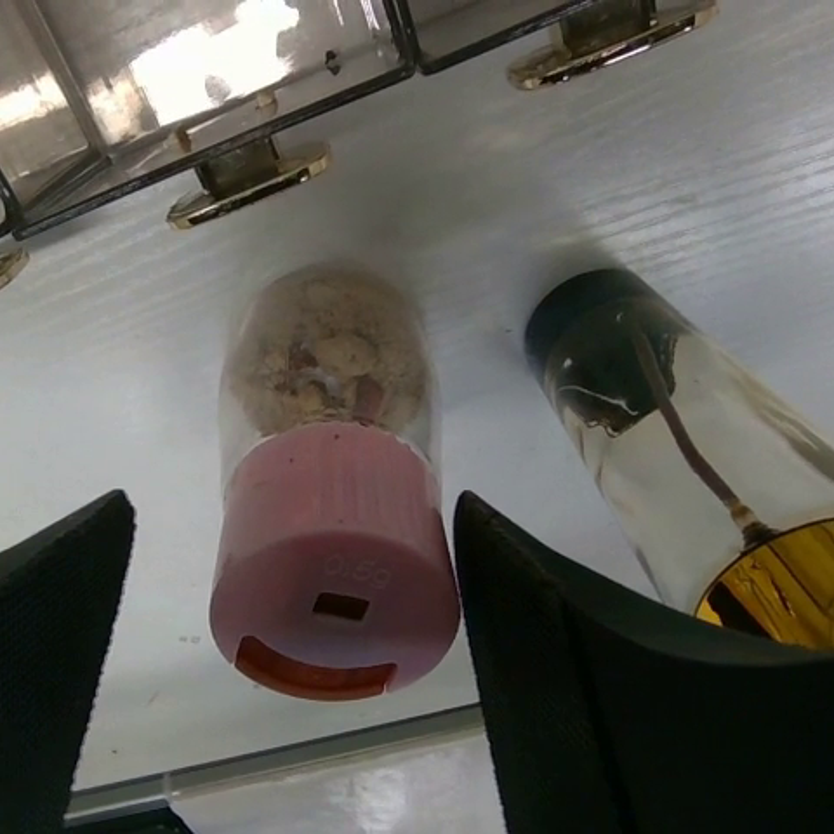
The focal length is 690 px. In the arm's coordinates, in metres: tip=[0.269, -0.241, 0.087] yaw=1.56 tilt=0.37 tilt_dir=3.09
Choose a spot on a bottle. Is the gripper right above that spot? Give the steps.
Bottle: at (334, 591)
Where the gripper would land: (288, 499)
Gap right in the picture ≈ 0.009 m
Gap up in the picture ≈ 0.005 m (measured parallel to the ground, though from here the point appears below the landing spot)
Picture right, in the arm's axes = (cos(yaw), sin(yaw)) = (cos(1.56), sin(1.56)) = (0.011, 1.000)
Picture up, in the arm's axes = (-sin(yaw), cos(yaw)) = (-1.000, 0.011)
Move = gap right × picture right + gap up × picture up = 0.009 × (0.011, 1.000) + 0.005 × (-1.000, 0.011) = (-0.005, 0.009) m
New position = tip + move = (0.269, -0.241) + (-0.005, 0.009) = (0.264, -0.232) m
Length of the move = √((-0.005)² + 0.009²) = 0.010 m
Lined up (within 0.02 m)? 0.010 < 0.02, so yes
